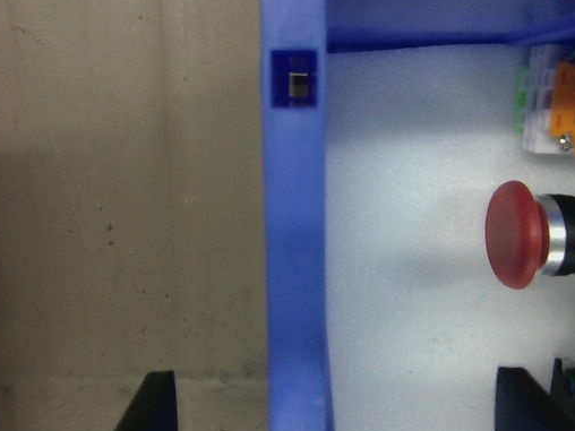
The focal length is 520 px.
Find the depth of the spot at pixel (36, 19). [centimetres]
21.5 centimetres.
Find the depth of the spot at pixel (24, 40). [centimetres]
21.7 centimetres.
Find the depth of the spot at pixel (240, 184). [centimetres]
22.7 centimetres.
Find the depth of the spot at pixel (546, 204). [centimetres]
18.4 centimetres.
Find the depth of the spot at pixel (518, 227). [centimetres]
18.3 centimetres.
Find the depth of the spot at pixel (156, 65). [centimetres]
21.7 centimetres.
